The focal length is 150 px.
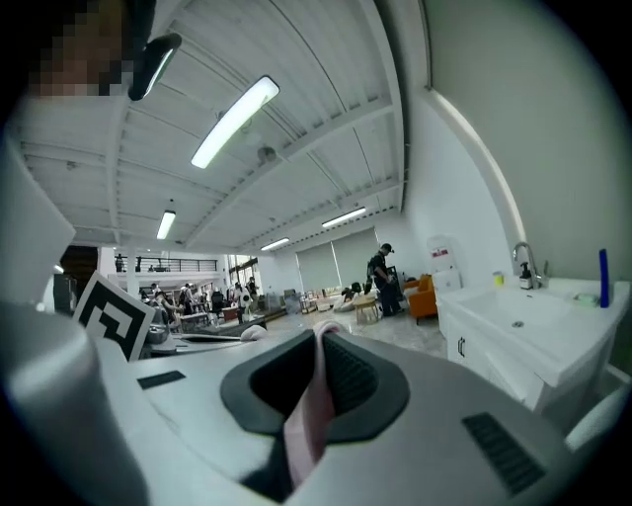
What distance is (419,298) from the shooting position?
2.231 m

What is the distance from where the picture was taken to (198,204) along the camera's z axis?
231.0 cm

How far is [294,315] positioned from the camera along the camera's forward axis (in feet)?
18.858

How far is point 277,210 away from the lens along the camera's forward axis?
3428mm

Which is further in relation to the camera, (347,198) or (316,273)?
(316,273)

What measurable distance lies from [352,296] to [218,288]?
5.188m

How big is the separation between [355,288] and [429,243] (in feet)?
12.633

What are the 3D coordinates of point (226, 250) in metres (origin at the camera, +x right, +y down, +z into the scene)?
(-3.083, -0.270, 4.571)

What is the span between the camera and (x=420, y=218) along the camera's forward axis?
9.250 ft

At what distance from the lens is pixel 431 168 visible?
56.94 inches

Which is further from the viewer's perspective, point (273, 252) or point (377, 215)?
point (273, 252)

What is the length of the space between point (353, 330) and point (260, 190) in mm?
3311

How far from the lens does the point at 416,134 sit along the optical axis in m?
1.379

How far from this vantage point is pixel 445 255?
62.55 inches

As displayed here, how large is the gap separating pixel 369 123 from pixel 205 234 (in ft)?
14.372

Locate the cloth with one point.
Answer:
[308, 410]

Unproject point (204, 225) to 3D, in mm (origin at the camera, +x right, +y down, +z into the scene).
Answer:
(-2549, -737, 2854)

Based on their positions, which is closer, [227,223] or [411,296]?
[411,296]
